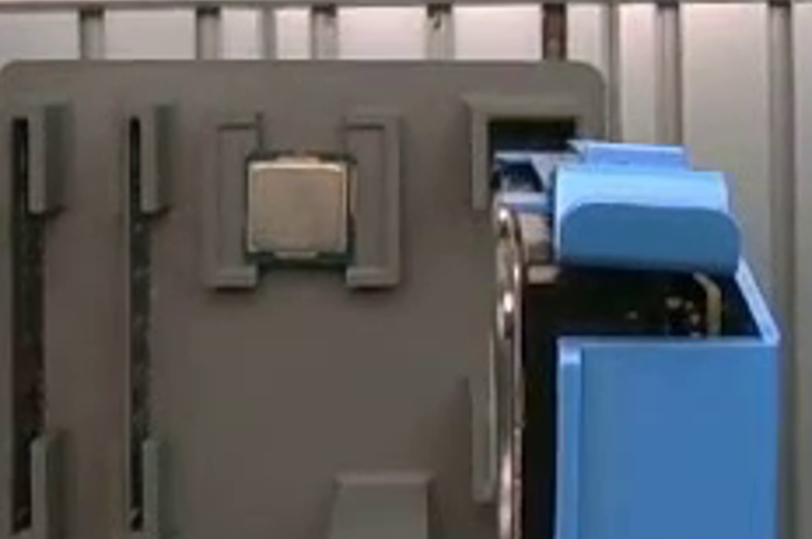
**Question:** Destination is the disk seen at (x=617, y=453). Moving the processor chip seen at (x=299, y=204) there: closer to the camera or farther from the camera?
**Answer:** closer

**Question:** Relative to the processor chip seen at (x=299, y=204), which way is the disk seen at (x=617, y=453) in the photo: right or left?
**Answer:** right

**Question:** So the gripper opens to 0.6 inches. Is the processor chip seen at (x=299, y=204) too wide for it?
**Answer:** yes

